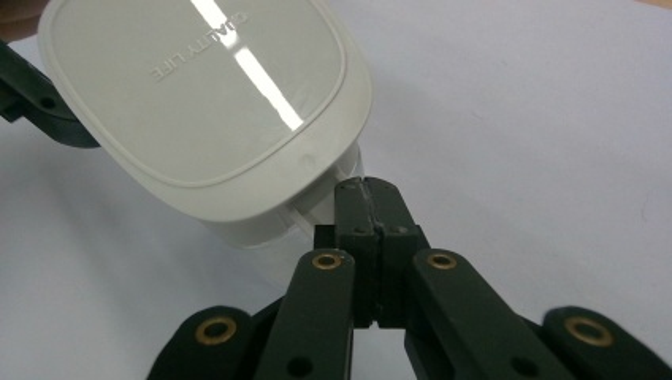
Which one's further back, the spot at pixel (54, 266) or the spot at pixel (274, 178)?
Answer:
the spot at pixel (54, 266)
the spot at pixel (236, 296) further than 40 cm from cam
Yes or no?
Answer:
no
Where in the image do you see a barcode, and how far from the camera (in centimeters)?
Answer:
can't see any barcode
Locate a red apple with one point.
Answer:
red apple not found
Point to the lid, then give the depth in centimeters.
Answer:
(206, 95), 9.7 cm
